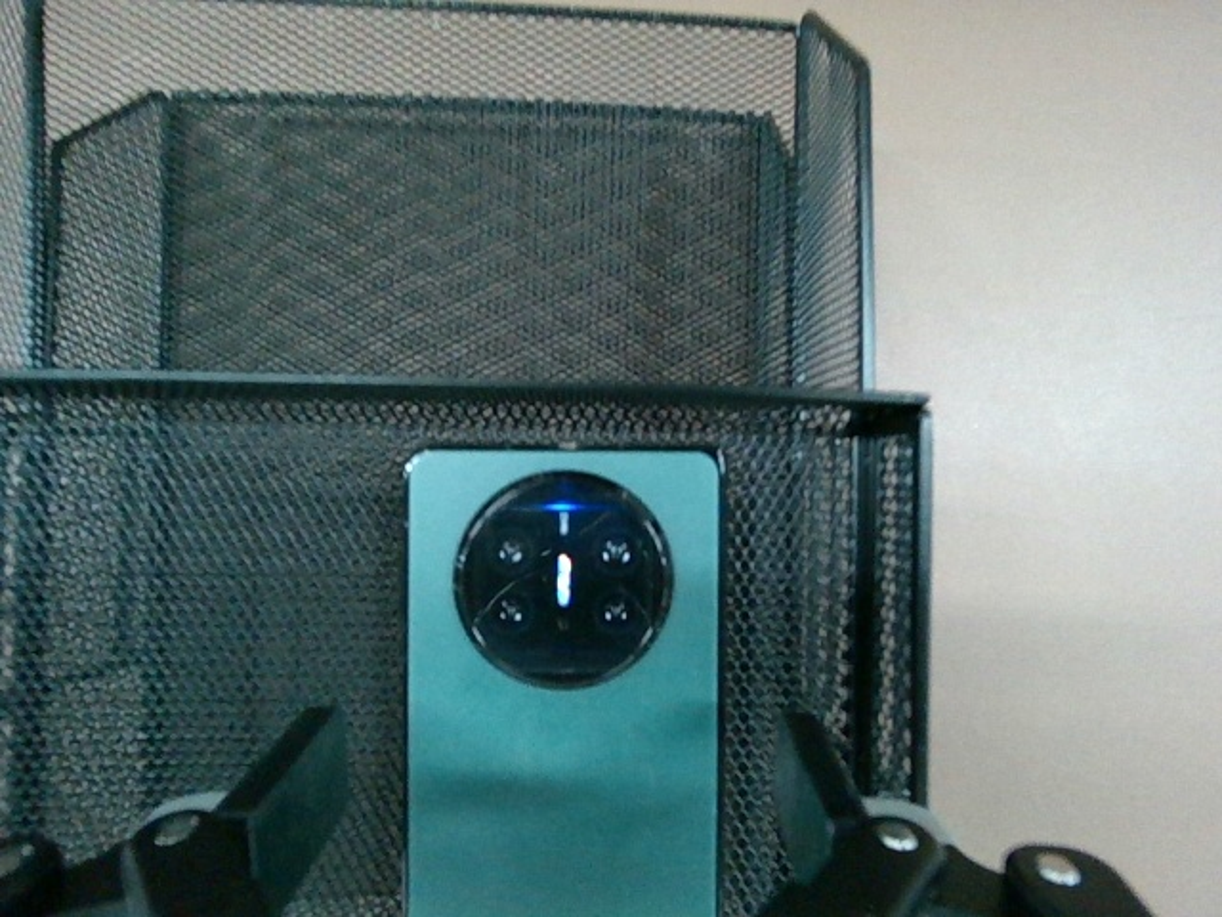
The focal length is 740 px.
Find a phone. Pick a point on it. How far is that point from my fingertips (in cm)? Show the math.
Where the fingertips would meet: pixel (567, 730), depth ≈ 16.4 cm
Phone: pixel (566, 767), depth ≈ 15.9 cm
Forward = object depth - fingertip depth = 15.9 - 16.4 = -0.5 cm
Right of the fingertips ≈ 0.0 cm
Down from the fingertips ≈ 0.6 cm
Distance = sqrt(forward^2 + right^2 + down^2) = sqrt((-0.5)^2 + 0.0^2 + 0.6^2) = 0.8 cm
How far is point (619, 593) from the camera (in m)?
0.16
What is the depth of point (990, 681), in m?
0.30
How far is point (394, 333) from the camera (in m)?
0.30
